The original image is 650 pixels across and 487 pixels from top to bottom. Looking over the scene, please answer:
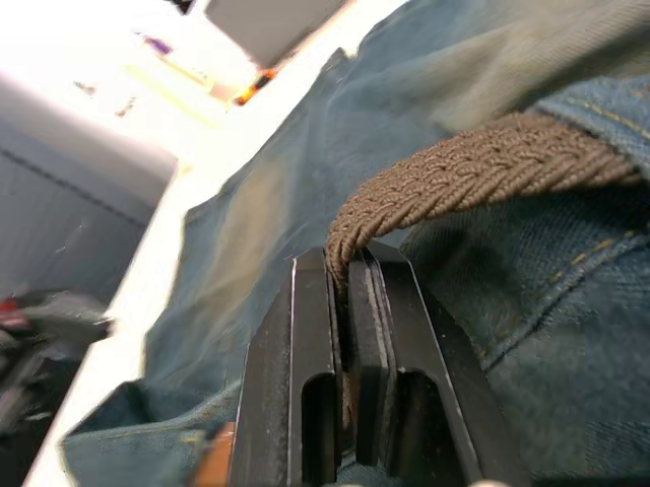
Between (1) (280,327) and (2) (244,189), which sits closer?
(1) (280,327)

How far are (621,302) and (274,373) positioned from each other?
0.195 feet

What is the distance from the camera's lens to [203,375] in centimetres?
26.8

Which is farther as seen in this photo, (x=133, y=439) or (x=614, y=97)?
(x=133, y=439)

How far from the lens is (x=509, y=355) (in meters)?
0.08

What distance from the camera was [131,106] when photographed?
727 millimetres

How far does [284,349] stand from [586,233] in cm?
5.8

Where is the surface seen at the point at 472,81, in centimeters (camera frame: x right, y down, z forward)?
(7.0, -7.4, 18.5)

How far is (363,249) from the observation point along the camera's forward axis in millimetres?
78

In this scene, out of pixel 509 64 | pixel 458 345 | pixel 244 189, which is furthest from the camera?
pixel 244 189

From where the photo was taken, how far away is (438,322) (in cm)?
6.6

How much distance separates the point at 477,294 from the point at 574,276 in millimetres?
22

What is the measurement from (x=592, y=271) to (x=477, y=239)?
23 mm

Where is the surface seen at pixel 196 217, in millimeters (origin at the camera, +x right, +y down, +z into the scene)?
(-171, -31, 539)

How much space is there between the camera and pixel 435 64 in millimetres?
210

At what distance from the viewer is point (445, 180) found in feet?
0.22

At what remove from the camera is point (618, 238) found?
69 millimetres
